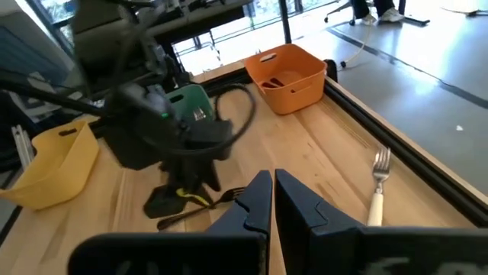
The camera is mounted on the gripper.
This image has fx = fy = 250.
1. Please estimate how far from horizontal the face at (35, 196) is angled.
84 deg
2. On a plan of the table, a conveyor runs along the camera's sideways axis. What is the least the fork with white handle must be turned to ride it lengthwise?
65 deg
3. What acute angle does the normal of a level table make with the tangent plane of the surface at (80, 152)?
8 deg
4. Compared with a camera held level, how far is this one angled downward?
39 deg
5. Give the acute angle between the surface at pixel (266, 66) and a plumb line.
9 deg
